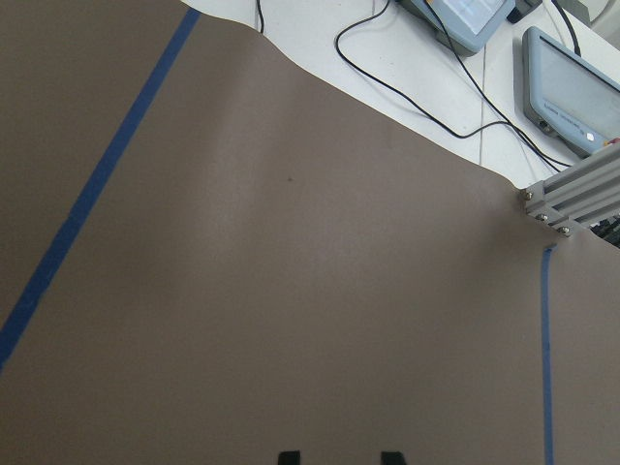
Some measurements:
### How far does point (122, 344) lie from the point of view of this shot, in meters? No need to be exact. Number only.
0.26

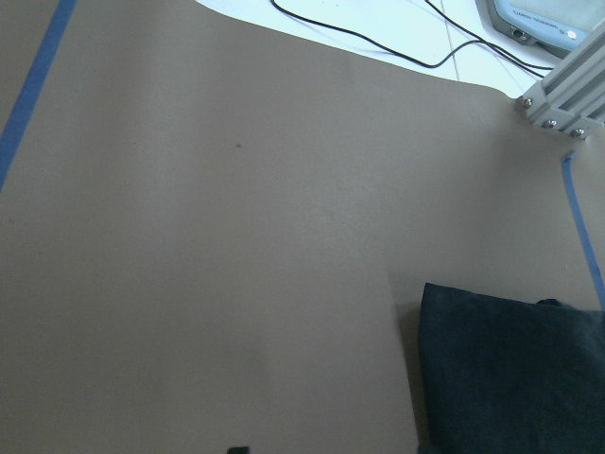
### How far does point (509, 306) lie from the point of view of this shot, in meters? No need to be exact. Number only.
0.28

